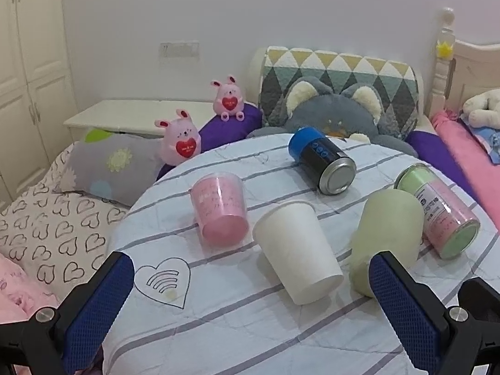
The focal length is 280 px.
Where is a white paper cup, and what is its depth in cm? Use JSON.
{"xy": [297, 251], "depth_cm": 24.9}
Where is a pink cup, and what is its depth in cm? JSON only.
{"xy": [220, 209], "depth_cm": 30.6}
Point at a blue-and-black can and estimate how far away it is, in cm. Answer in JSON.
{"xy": [321, 160], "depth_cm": 39.2}
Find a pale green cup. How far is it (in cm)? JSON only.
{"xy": [388, 237], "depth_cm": 24.9}
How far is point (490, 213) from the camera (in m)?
0.566
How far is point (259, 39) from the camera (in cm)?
124.1
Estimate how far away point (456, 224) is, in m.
0.257
